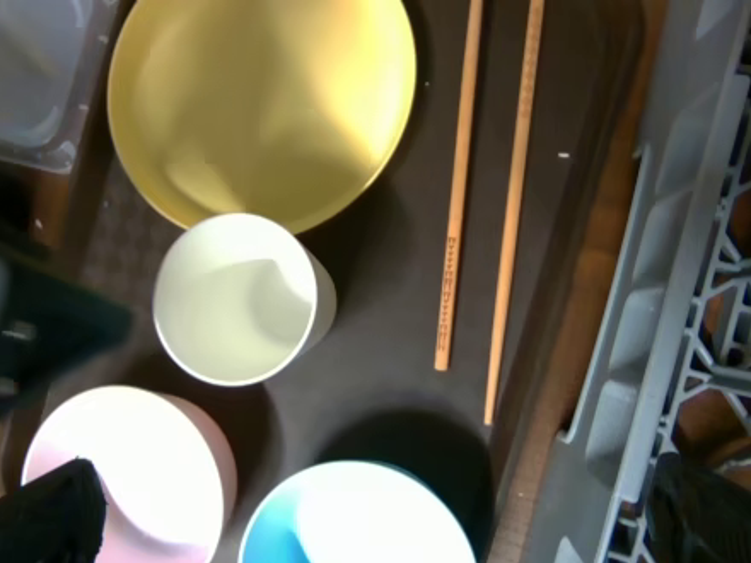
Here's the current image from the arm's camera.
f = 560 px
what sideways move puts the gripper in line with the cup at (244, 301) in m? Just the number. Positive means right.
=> -0.056
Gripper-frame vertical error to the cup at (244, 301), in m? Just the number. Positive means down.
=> 0.034
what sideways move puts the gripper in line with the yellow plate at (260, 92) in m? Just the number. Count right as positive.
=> -0.064
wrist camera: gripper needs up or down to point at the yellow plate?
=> up
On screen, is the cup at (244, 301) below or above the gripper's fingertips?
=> above
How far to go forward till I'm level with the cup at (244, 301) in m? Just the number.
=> 0.160
